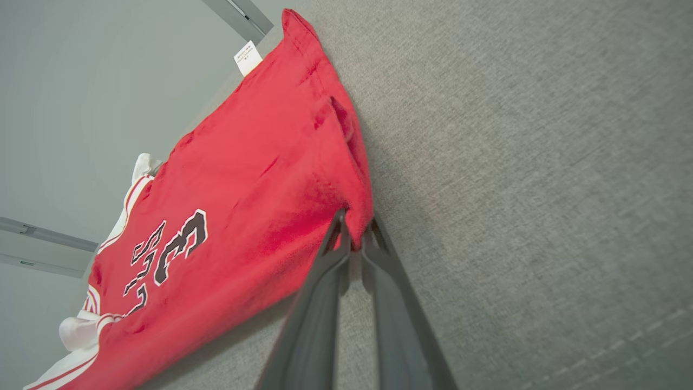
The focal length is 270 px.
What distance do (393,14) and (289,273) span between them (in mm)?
175

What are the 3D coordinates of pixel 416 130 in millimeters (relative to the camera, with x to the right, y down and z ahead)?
(35, -31, 131)

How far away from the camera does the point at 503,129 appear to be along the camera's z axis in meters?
0.11

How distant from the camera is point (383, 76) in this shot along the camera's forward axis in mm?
157

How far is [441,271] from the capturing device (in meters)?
0.11

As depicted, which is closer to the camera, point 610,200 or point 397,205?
point 610,200

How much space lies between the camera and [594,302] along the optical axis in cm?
7.8

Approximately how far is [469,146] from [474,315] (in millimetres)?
67

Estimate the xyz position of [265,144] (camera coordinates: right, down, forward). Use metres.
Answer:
(-0.058, -0.036, 0.195)

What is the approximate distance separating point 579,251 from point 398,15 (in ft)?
0.54

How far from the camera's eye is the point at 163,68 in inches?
22.82

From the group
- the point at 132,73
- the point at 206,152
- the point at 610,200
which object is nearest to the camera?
the point at 610,200

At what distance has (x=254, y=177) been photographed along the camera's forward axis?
18.8cm

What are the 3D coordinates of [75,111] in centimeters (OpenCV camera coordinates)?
(-62.0, -18.9, 58.5)

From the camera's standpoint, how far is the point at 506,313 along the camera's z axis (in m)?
0.09

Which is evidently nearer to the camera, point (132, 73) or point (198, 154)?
point (198, 154)

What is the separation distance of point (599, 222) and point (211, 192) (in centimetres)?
23.1

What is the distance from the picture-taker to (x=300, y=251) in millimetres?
138

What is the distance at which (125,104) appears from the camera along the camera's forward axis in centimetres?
60.9

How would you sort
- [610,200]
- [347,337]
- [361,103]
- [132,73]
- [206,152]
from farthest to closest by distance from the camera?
1. [132,73]
2. [206,152]
3. [361,103]
4. [347,337]
5. [610,200]

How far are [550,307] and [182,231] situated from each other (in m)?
0.24

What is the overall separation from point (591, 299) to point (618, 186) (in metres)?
0.04

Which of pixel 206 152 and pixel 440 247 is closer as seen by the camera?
pixel 440 247
